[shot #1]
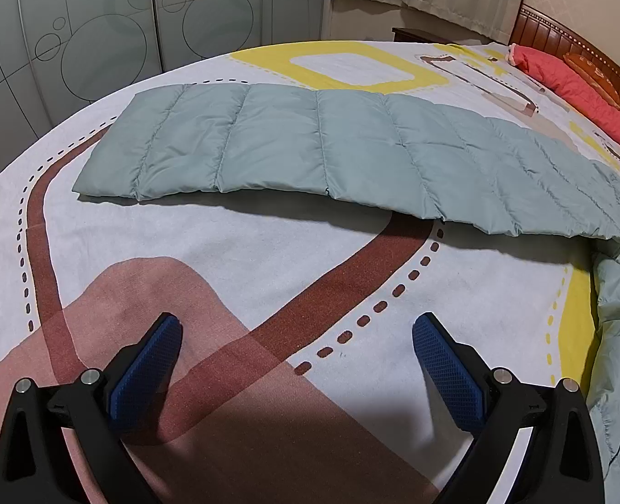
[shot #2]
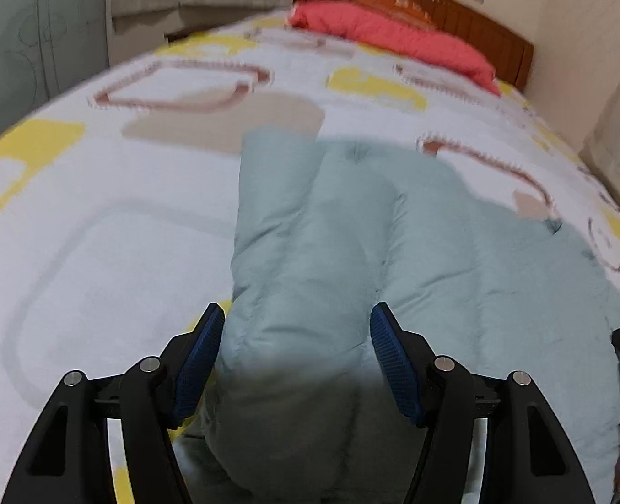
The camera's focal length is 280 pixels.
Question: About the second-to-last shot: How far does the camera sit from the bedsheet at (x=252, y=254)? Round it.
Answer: 5 inches.

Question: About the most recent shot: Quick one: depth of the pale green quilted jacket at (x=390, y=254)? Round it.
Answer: 6 inches.

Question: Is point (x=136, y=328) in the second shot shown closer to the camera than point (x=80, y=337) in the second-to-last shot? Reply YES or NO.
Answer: NO.

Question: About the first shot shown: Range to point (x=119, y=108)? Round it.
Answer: 8 inches.

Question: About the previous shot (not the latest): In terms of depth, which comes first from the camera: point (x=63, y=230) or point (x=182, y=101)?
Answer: Point (x=63, y=230).

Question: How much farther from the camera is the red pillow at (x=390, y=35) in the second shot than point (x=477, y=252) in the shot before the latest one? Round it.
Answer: 26 inches.

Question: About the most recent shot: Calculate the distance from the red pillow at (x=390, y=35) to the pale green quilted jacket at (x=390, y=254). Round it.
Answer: 42 inches.

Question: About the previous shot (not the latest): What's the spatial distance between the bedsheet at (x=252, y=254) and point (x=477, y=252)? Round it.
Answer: 4 inches.

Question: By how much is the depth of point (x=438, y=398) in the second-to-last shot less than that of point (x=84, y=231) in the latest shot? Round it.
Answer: 2 inches.

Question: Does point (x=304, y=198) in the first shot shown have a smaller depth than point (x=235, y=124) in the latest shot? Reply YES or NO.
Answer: YES.

